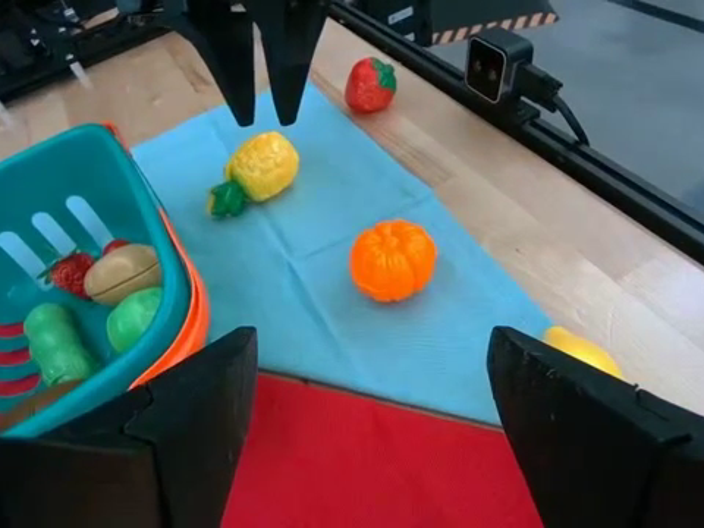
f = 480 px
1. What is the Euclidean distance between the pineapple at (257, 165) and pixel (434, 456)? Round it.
24cm
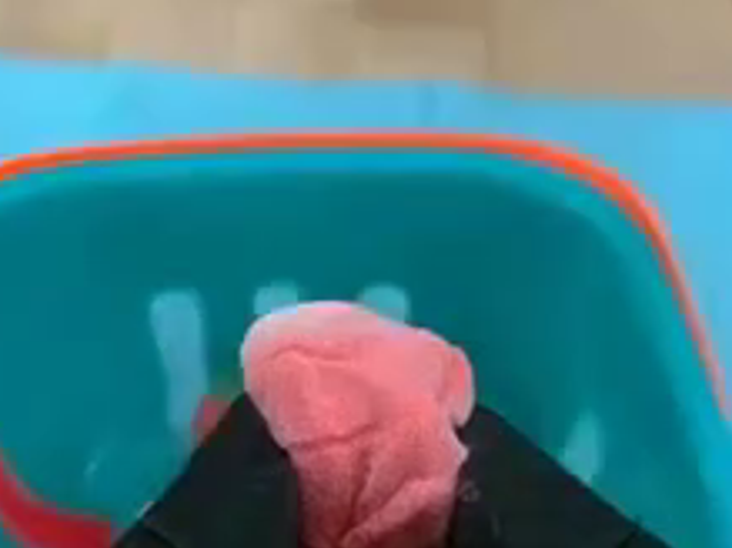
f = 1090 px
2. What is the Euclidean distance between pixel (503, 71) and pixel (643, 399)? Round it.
21cm
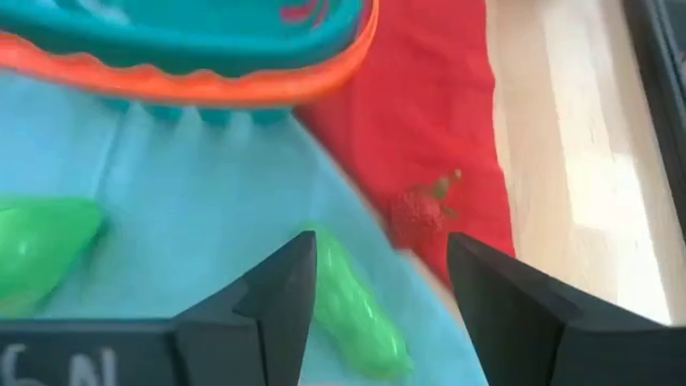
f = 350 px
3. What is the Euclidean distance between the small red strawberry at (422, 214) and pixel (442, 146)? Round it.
7cm
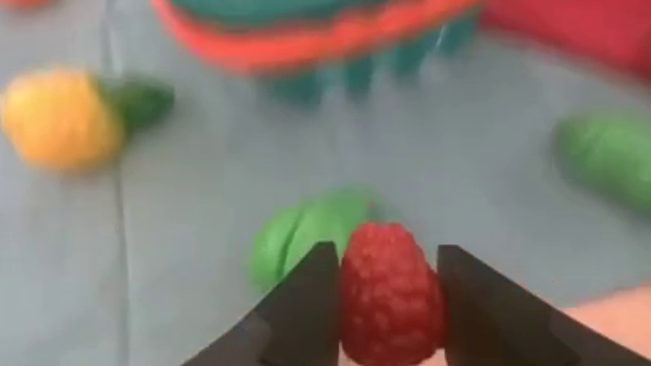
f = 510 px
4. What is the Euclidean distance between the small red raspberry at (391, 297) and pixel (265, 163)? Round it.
18cm
